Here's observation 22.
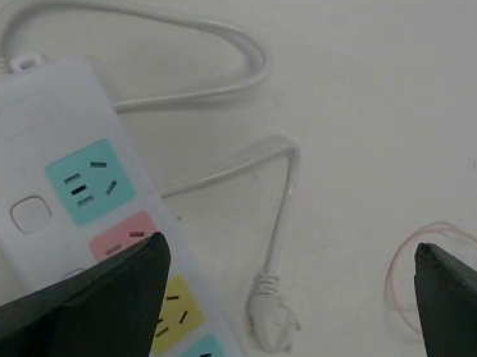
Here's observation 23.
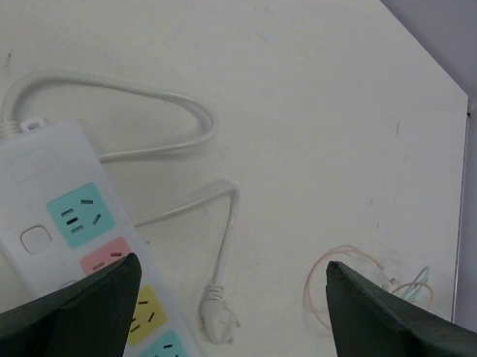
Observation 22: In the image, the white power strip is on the left.
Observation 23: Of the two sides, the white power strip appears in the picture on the left.
